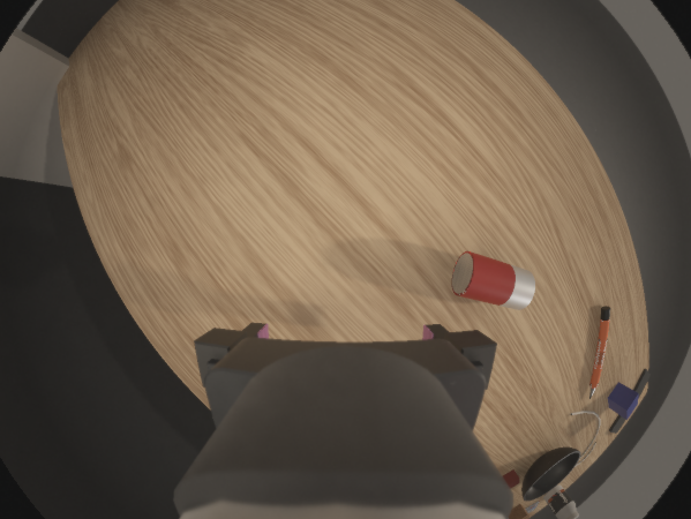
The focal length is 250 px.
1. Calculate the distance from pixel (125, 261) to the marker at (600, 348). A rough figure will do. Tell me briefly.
About 55 cm.
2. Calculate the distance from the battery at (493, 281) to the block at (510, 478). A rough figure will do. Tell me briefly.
About 31 cm.
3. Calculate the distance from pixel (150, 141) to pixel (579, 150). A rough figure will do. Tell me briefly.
About 46 cm.
